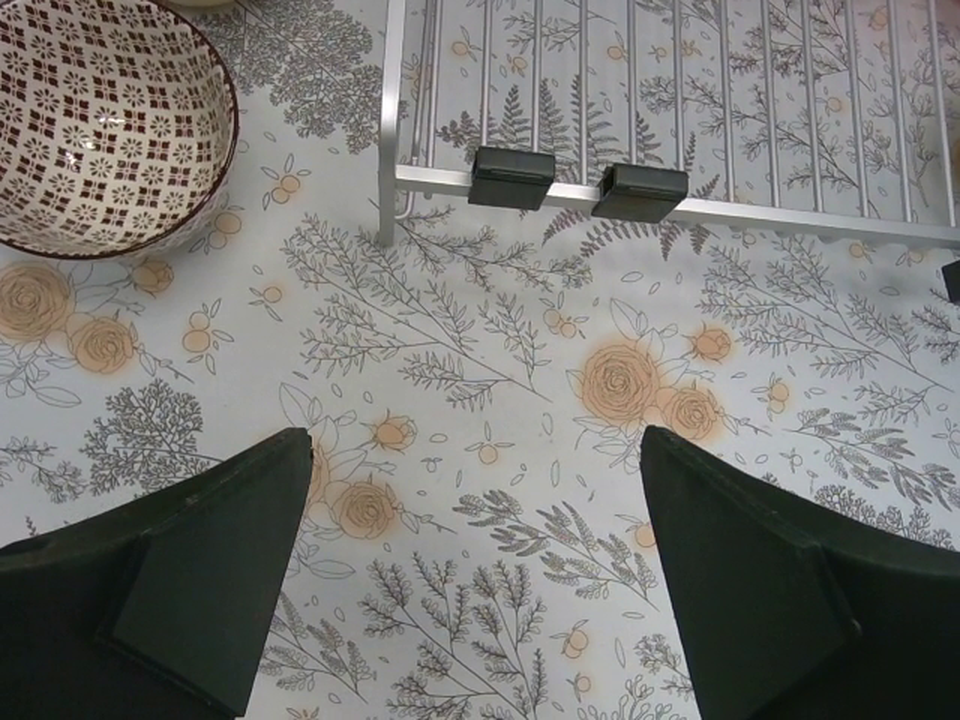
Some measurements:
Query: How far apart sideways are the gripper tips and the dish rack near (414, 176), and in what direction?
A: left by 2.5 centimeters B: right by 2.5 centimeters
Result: A
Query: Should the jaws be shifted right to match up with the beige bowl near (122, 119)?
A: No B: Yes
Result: A
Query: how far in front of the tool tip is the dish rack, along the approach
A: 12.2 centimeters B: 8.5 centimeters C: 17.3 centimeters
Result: A
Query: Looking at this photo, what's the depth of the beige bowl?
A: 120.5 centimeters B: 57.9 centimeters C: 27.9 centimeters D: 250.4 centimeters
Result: C
